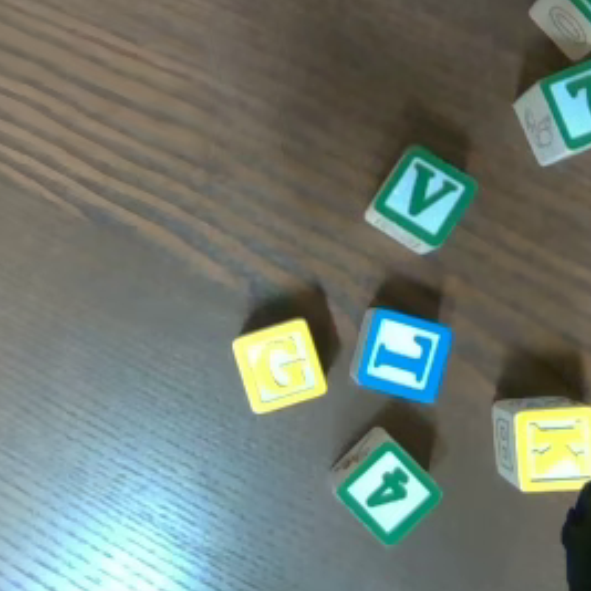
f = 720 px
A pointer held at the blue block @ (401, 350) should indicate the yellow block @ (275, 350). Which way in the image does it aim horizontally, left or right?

left

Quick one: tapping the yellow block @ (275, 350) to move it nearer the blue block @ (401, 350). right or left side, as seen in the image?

left

